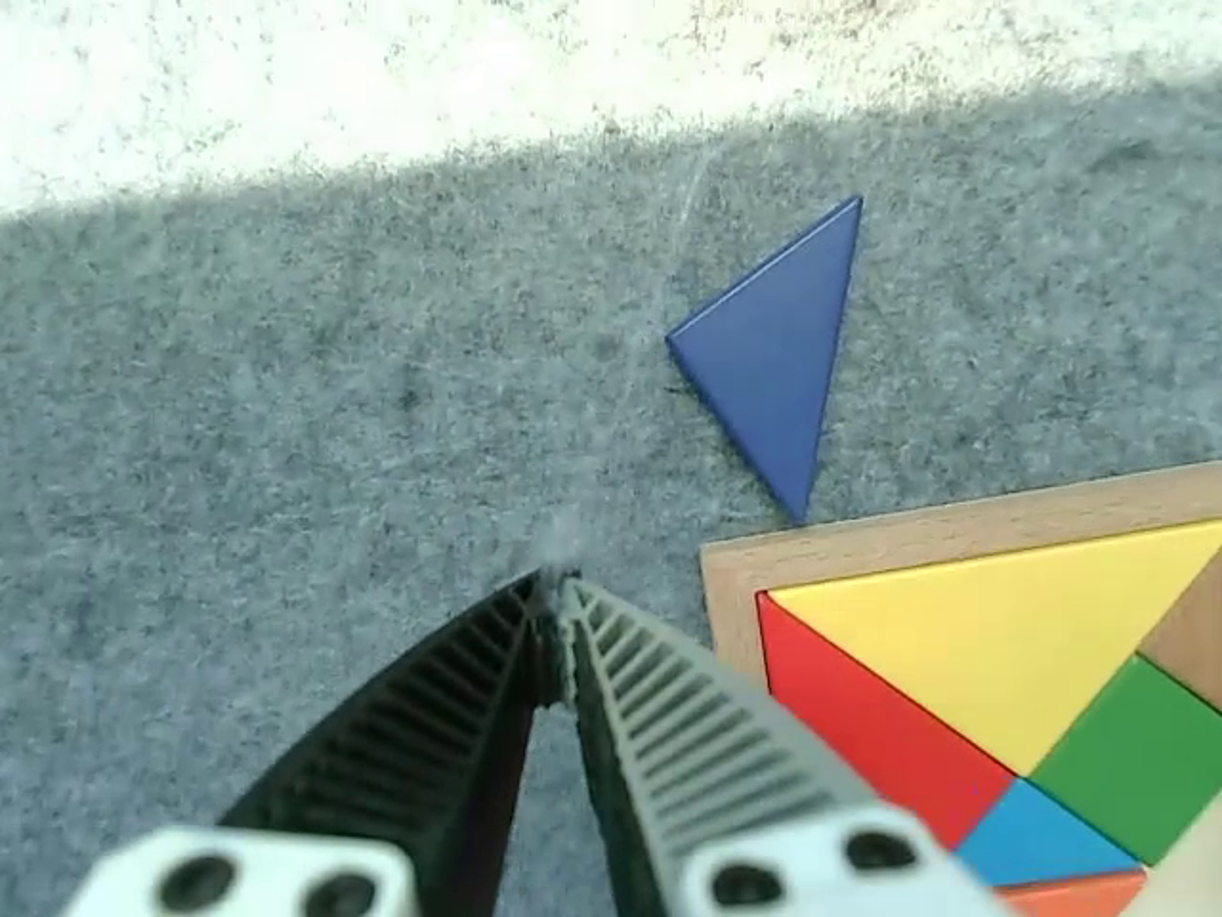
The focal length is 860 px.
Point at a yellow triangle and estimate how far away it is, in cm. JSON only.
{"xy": [1003, 644], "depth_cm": 17.9}
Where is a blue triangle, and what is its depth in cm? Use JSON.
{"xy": [757, 348], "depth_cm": 18.2}
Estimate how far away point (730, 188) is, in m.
0.18
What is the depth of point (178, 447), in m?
0.19
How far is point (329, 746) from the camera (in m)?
0.09
